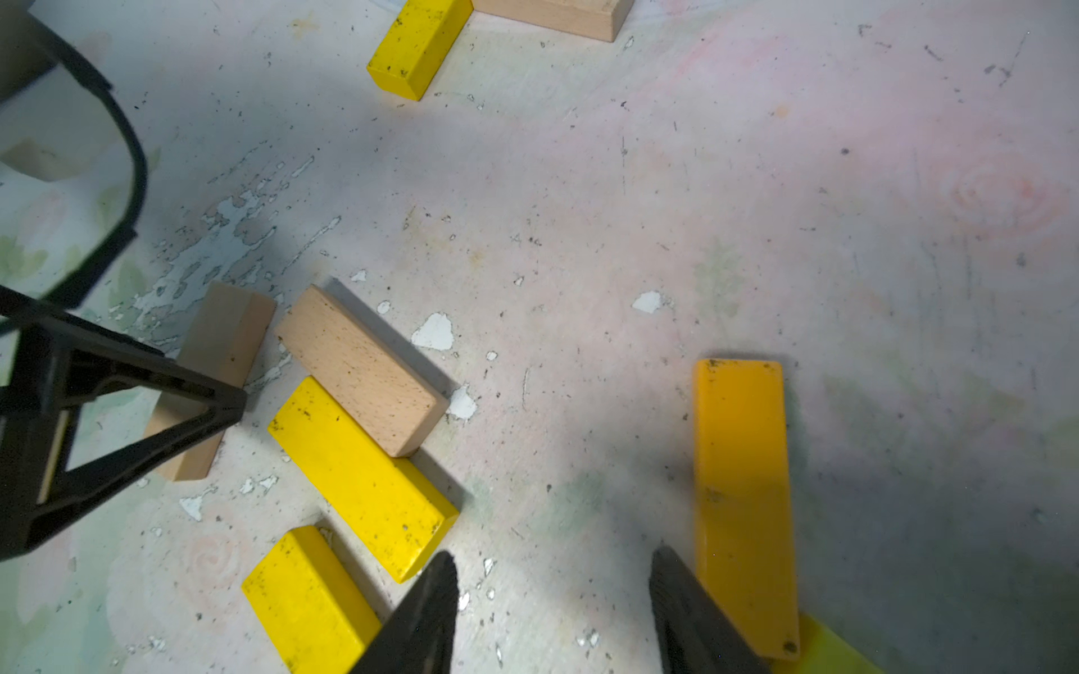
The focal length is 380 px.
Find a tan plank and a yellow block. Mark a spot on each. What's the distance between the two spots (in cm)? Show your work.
Tan plank: pixel (368, 380), depth ≈ 16.8 cm
Yellow block: pixel (384, 497), depth ≈ 15.4 cm
Gap across the image ≈ 4.5 cm
Depth gap = 16.8 - 15.4 = 1.4 cm
Total distance = √(gap across the image² + depth gap²) = √(4.5² + 1.4²) = 4.7 cm
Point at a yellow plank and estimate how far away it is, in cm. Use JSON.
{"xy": [320, 621], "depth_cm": 14.7}
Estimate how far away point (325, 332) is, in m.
0.178
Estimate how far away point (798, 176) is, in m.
0.169
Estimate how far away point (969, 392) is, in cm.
13.9
